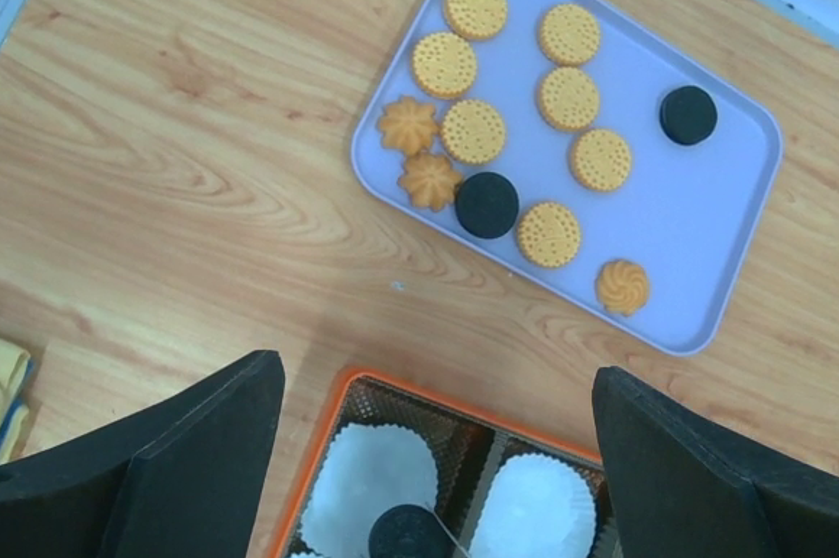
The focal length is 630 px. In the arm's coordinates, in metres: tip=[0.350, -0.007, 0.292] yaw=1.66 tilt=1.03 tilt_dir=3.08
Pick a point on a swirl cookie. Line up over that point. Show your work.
Swirl cookie: at (619, 279)
Spot straight below the gripper: (341, 376)
Offset right in the image ≈ 0.206 m
Offset up in the image ≈ 0.076 m
Image right, in the arm's axes = (cos(yaw), sin(yaw)) = (cos(1.66), sin(1.66)) = (-0.089, 0.996)
Image up, in the arm's axes = (-sin(yaw), cos(yaw)) = (-0.996, -0.089)
Move = offset right * image right + offset up * image up = 0.206 * (-0.089, 0.996) + 0.076 * (-0.996, -0.089) = (-0.094, 0.198) m
New position = tip + move = (0.350, -0.007) + (-0.094, 0.198) = (0.256, 0.191) m
Length of the move = sqrt((-0.094)^2 + 0.198^2) = 0.219 m
Lined up before moving (within 0.02 m)? 0.219 >= 0.02, so no
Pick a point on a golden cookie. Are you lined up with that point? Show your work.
Golden cookie: at (547, 230)
Spot straight below the gripper: (341, 376)
Offset right in the image ≈ 0.145 m
Offset up in the image ≈ 0.107 m
Image right, in the arm's axes = (cos(yaw), sin(yaw)) = (cos(1.66), sin(1.66)) = (-0.089, 0.996)
Image up, in the arm's axes = (-sin(yaw), cos(yaw)) = (-0.996, -0.089)
Move = offset right * image right + offset up * image up = 0.145 * (-0.089, 0.996) + 0.107 * (-0.996, -0.089) = (-0.119, 0.135) m
New position = tip + move = (0.350, -0.007) + (-0.119, 0.135) = (0.231, 0.128) m
Length of the move = sqrt((-0.119)^2 + 0.135^2) = 0.180 m
Lined up (within 0.02 m)? 0.180 >= 0.02, so no
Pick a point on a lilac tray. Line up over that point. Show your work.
Lilac tray: at (676, 221)
Spot straight below the gripper: (341, 376)
Offset right in the image ≈ 0.258 m
Offset up in the image ≈ 0.125 m
Image right, in the arm's axes = (cos(yaw), sin(yaw)) = (cos(1.66), sin(1.66)) = (-0.089, 0.996)
Image up, in the arm's axes = (-sin(yaw), cos(yaw)) = (-0.996, -0.089)
Move = offset right * image right + offset up * image up = 0.258 * (-0.089, 0.996) + 0.125 * (-0.996, -0.089) = (-0.147, 0.246) m
New position = tip + move = (0.350, -0.007) + (-0.147, 0.246) = (0.203, 0.239) m
Length of the move = sqrt((-0.147)^2 + 0.246^2) = 0.287 m
Lined up before moving (within 0.02 m)? 0.287 >= 0.02, so no
